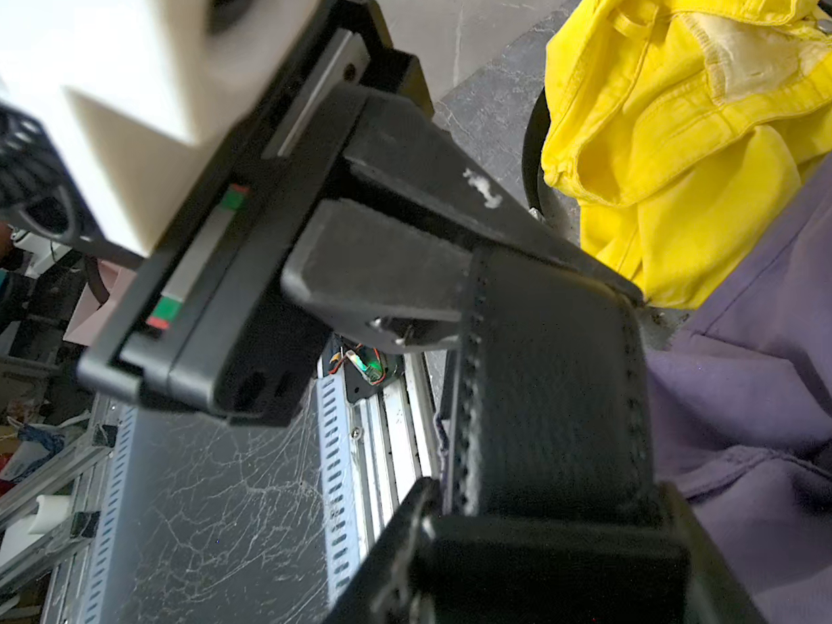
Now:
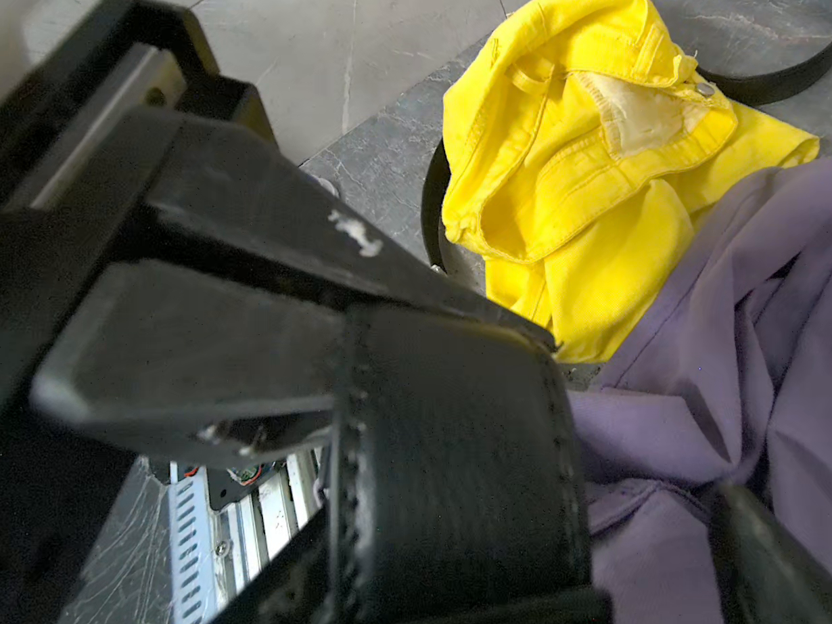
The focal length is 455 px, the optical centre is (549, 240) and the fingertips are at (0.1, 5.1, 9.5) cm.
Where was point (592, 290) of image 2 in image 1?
[685, 237]
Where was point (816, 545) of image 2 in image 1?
out of view
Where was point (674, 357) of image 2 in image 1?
[771, 308]
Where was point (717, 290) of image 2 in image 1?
[823, 243]
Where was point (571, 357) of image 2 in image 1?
[659, 300]
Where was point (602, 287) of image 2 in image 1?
[695, 235]
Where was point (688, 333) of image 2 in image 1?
[788, 286]
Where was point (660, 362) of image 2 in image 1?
[754, 313]
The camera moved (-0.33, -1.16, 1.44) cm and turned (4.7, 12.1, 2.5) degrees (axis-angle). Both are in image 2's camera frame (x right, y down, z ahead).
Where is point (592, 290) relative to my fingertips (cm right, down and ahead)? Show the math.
In image 1: (685, 237)
Lens distortion: small, but non-square pixels can throw off triangulation
Depth ≈ 34.7 cm
Right of the camera ≈ 3.3 cm
Down from the camera ≈ 3.5 cm
Offset = (right, down, depth) - fingertips = (3.3, 3.5, 34.7) - (0.1, 5.1, 9.5) = (3.2, -1.6, 25.2) cm
Between the fingers? no
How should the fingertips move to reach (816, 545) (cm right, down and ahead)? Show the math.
In image 1: out of view, so can't triangulate
Depth ≈ 26.1 cm
Right of the camera ≈ 15.4 cm
Down from the camera ≈ 16.3 cm
Offset = (right, down, depth) - fingertips = (15.4, 16.3, 26.1) - (0.1, 5.1, 9.5) = (15.3, 11.2, 16.6) cm
Between the fingers? no
